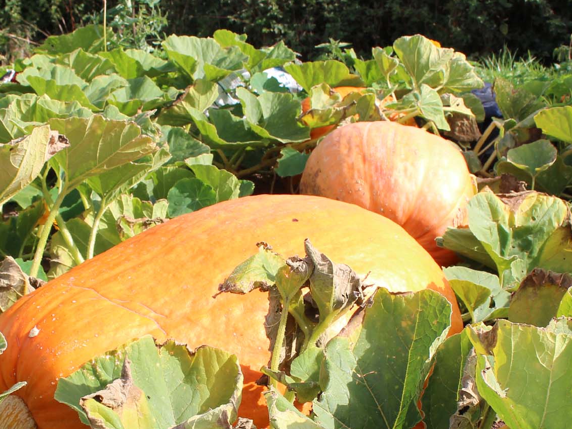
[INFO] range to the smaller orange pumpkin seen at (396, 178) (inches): 100.2
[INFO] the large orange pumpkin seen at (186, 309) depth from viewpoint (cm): 184.9
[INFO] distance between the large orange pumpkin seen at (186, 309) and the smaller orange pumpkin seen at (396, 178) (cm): 83.0
